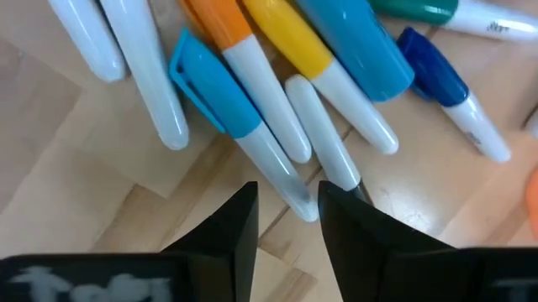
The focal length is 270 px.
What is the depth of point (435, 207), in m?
0.14
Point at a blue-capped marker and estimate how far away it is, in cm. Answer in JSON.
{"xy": [440, 85], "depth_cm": 10.9}
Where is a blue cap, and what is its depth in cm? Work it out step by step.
Position in the image: (198, 72)
Edges: (175, 48), (251, 131)
Span in the image = √((251 − 175)² + (131 − 48)²) = 113 px
Real span ≈ 3.6 cm
Distance = focal length × real span ÷ span in the image = 270 × 3.6 ÷ 113 = 8.6 cm
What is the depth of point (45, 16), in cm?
7.9
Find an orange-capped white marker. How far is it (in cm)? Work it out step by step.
Position in the image: (290, 33)
Edges: (312, 82), (337, 60)
Span in the image = √((337 − 312)² + (82 − 60)²) = 33 px
Real span ≈ 1.2 cm
Distance = focal length × real span ÷ span in the image = 270 × 1.2 ÷ 33 = 9.8 cm
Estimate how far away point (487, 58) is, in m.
0.12
